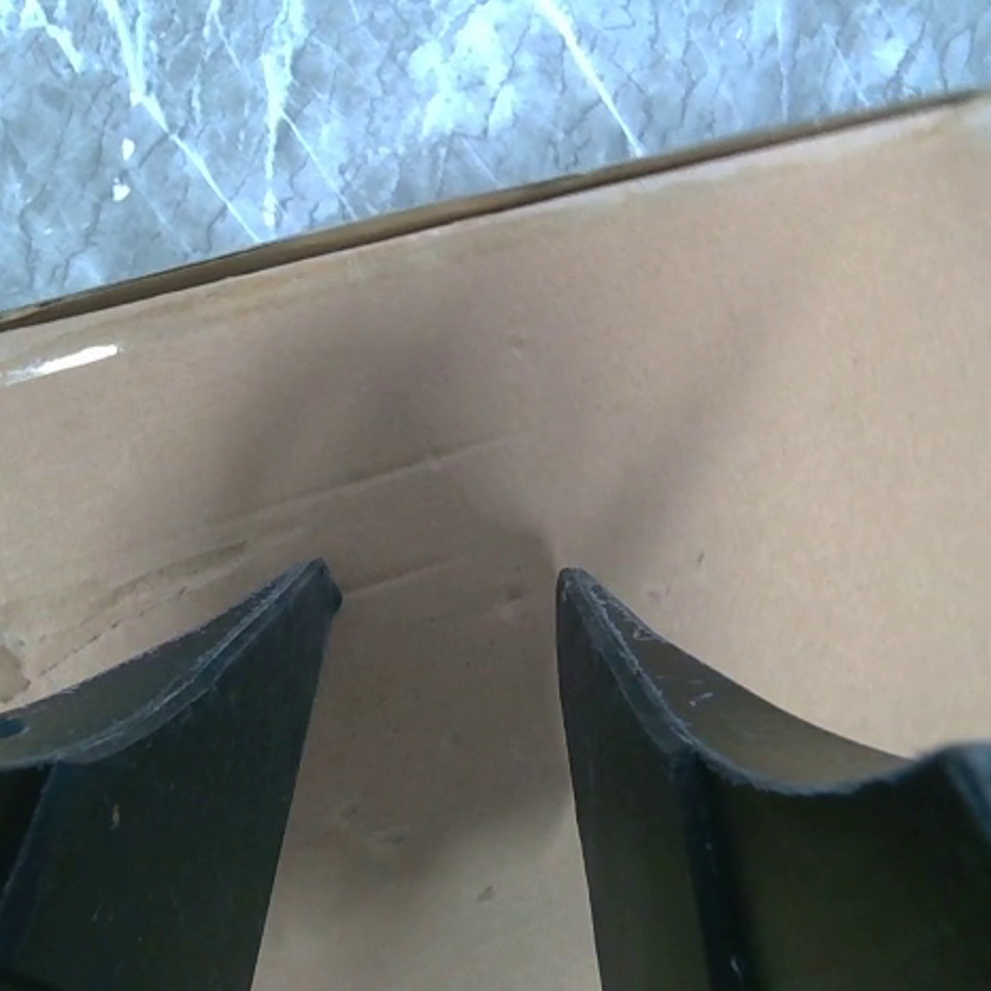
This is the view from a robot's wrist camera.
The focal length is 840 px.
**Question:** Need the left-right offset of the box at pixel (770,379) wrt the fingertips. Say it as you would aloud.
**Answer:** right by seven centimetres

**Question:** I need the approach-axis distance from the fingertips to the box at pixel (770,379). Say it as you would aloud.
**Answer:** four centimetres

